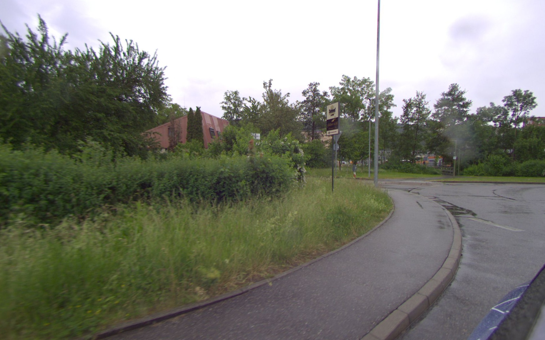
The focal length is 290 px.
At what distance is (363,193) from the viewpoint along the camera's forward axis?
8.45 metres

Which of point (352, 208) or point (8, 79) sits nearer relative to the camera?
point (352, 208)

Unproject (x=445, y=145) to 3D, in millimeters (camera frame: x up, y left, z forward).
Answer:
(4318, -31961, 54471)

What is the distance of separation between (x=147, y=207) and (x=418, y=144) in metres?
51.7

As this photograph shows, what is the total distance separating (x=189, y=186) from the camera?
17.7 ft

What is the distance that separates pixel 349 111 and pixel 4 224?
143 ft

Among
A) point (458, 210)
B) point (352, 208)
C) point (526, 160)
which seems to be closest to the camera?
point (352, 208)

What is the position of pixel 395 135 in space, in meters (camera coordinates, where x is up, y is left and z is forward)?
(6.76, -24.99, 59.80)

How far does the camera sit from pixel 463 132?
46919 mm

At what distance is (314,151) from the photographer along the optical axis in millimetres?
40868

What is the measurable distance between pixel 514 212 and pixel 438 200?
2.67 metres

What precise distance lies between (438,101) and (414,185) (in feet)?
152

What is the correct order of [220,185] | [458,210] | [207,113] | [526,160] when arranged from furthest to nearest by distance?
[526,160] > [207,113] > [458,210] > [220,185]

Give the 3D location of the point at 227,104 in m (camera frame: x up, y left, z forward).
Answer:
(12.54, 9.02, 57.57)

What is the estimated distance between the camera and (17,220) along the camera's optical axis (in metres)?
3.80

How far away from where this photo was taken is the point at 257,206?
20.2 ft

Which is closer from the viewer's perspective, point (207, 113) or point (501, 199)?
point (501, 199)

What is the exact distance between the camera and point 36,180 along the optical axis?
4.02 meters

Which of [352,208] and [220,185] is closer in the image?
[220,185]

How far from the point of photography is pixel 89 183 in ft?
14.4

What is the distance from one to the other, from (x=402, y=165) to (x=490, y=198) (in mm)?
37372

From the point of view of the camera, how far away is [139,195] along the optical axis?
5.19 metres

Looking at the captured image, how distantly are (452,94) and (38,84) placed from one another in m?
61.0
